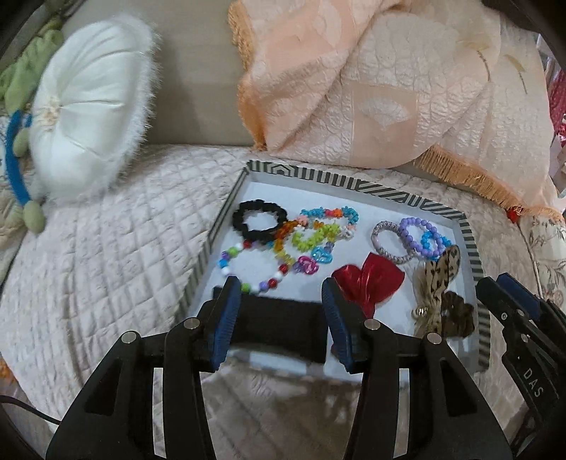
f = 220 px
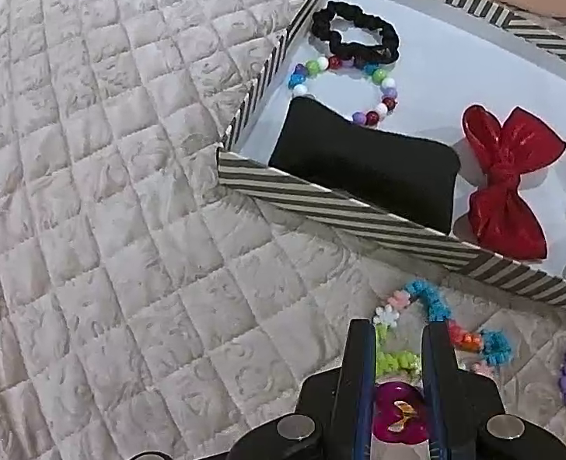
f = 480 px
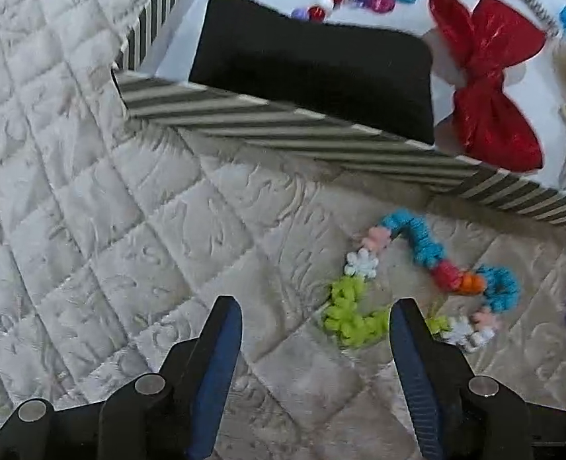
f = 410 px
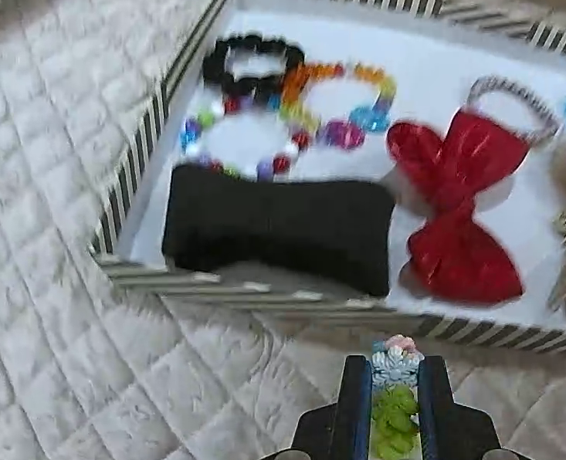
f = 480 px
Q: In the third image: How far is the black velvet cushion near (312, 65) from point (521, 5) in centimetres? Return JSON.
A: {"result_cm": 20.1}
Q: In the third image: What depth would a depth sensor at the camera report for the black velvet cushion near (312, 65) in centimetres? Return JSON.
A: {"result_cm": 15.1}
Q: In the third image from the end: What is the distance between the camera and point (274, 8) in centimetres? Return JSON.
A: {"result_cm": 35.0}
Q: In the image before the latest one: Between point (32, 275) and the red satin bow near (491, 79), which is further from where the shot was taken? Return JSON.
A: {"result": "red satin bow near (491, 79)"}
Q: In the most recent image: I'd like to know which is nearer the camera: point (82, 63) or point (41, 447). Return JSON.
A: {"result": "point (41, 447)"}
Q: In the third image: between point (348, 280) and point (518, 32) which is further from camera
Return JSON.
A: {"result": "point (518, 32)"}
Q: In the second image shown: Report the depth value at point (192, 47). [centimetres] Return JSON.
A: {"result_cm": 32.5}
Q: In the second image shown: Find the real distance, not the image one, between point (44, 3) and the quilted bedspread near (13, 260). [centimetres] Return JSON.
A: {"result_cm": 22.4}
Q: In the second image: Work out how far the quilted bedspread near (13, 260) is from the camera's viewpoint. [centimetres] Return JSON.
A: {"result_cm": 24.0}
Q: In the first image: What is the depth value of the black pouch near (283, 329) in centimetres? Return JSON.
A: {"result_cm": 16.4}
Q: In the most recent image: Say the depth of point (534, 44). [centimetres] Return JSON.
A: {"result_cm": 29.3}
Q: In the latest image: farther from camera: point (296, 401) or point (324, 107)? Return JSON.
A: {"result": "point (324, 107)"}
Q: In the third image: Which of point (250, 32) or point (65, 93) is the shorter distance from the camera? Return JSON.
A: {"result": "point (250, 32)"}
